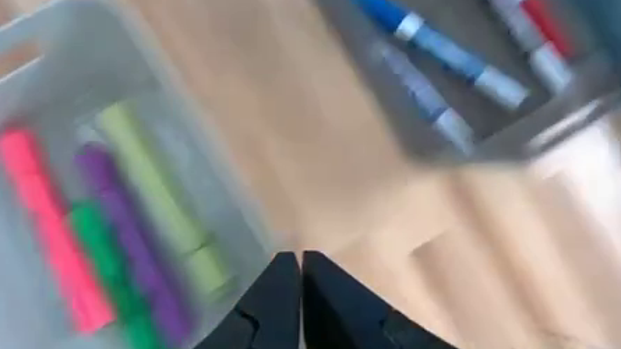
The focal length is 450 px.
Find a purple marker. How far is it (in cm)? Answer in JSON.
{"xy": [154, 277], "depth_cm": 24.9}
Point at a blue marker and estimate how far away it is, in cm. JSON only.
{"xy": [401, 23], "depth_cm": 28.2}
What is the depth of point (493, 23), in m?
0.294
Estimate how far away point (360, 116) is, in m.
0.287
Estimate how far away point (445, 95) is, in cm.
28.7
